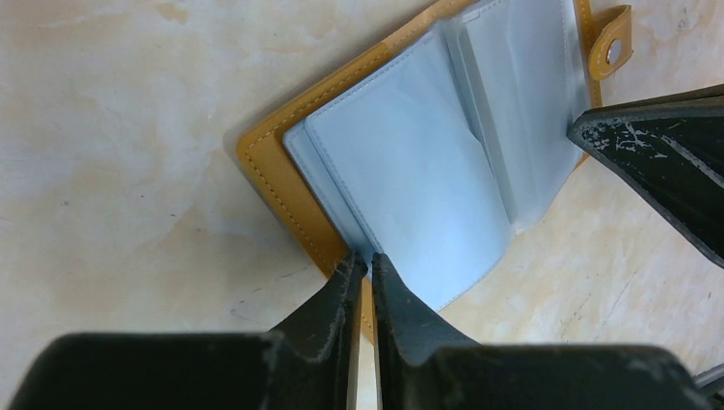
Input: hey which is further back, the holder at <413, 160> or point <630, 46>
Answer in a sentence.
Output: My answer is point <630, 46>.
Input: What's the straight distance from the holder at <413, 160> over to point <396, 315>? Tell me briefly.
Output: Around 6.9 cm.
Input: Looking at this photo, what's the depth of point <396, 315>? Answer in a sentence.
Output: It's 9.0 cm away.
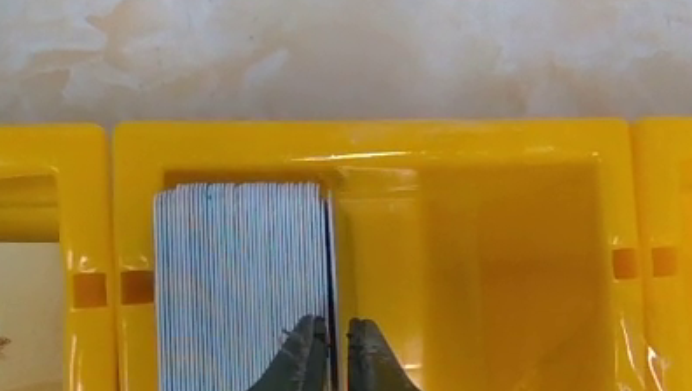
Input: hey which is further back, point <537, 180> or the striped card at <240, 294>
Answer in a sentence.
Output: My answer is point <537, 180>.
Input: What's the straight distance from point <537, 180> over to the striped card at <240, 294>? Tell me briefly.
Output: Around 8.2 cm.
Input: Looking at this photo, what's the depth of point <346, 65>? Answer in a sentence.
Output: It's 24.9 cm away.
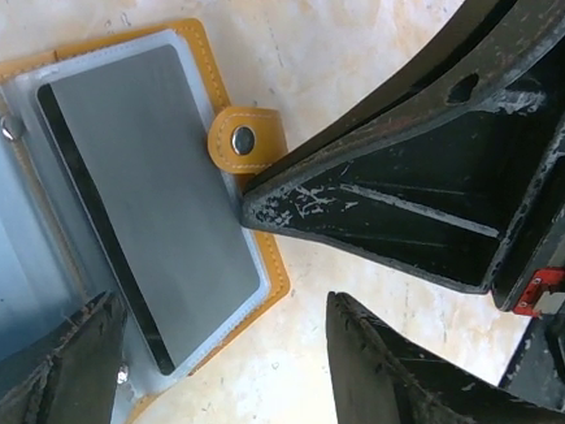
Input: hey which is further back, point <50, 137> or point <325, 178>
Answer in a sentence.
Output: My answer is point <325, 178>.
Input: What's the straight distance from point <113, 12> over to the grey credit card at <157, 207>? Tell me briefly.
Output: Around 6.2 cm.
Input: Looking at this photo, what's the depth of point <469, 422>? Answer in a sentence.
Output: It's 7.2 cm away.
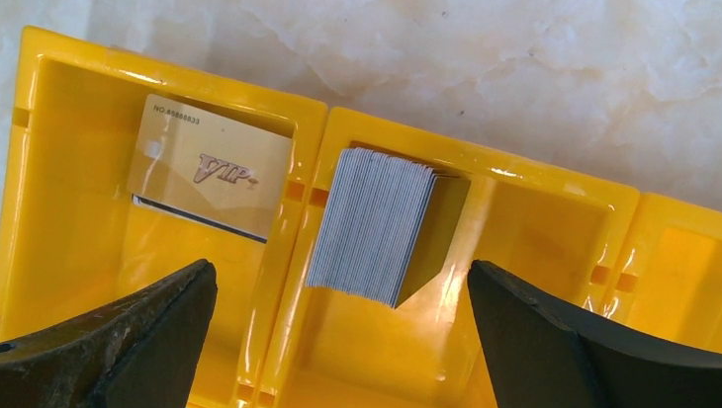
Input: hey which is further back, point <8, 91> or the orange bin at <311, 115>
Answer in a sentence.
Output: My answer is point <8, 91>.
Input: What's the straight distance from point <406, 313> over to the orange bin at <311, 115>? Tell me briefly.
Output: Around 14.0 cm.
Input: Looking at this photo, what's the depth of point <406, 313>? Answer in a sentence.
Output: It's 25.0 cm away.
